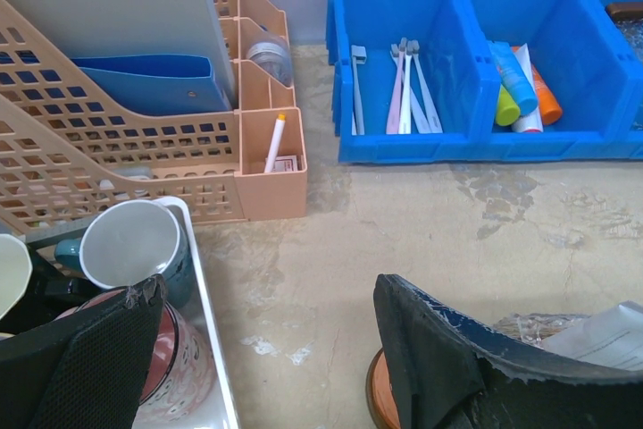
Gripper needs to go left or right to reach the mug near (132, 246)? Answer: left
